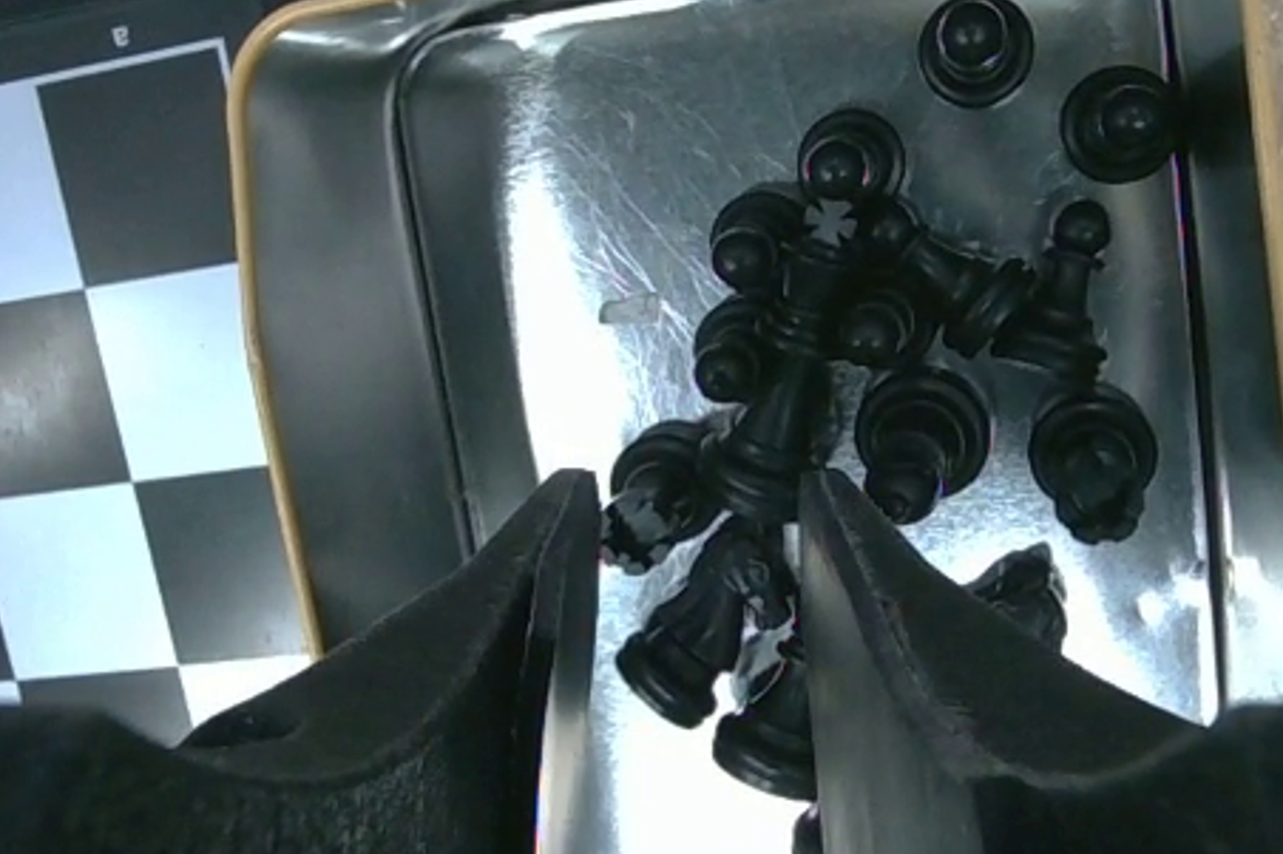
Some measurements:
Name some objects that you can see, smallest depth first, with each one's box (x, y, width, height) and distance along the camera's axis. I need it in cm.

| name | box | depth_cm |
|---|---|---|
| black chess piece | [1059, 65, 122, 119] | 15.3 |
| black chess piece | [993, 199, 120, 184] | 16.3 |
| black chess piece | [837, 275, 100, 97] | 16.5 |
| black chess piece | [860, 199, 173, 158] | 16.6 |
| black chess piece | [1028, 383, 130, 159] | 16.6 |
| black chess piece | [798, 108, 107, 96] | 16.8 |
| black chess piece | [693, 295, 79, 108] | 17.2 |
| black chess piece | [710, 184, 99, 114] | 17.2 |
| black chess piece | [854, 366, 137, 159] | 17.2 |
| black chess piece | [701, 241, 153, 284] | 17.3 |
| black chess piece | [602, 420, 116, 153] | 18.3 |
| black chess piece | [698, 514, 100, 116] | 18.6 |
| black chess piece | [613, 533, 134, 196] | 18.8 |

